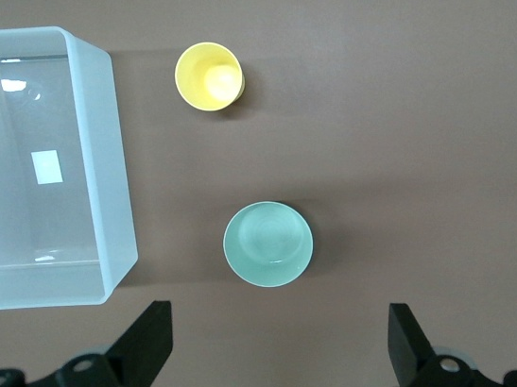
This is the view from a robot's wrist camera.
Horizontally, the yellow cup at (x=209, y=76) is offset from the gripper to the left.
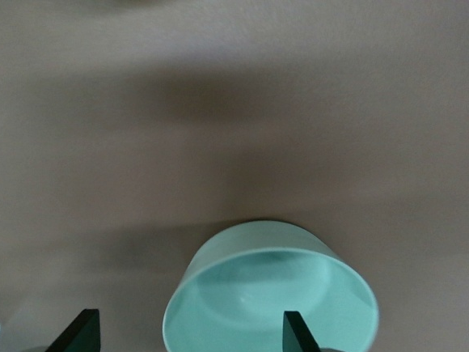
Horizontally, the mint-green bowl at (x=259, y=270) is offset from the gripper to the right.
